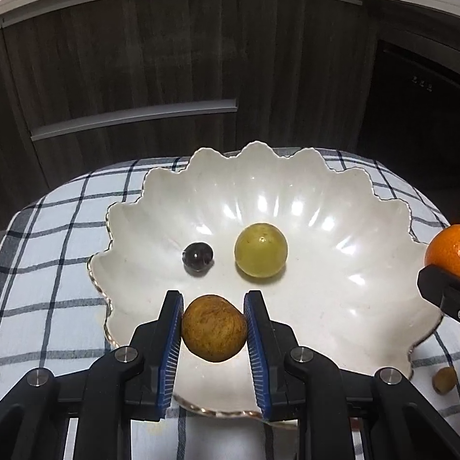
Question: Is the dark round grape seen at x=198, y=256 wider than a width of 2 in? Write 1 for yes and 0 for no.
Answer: 0

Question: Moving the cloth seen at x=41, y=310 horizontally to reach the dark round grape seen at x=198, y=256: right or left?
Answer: right

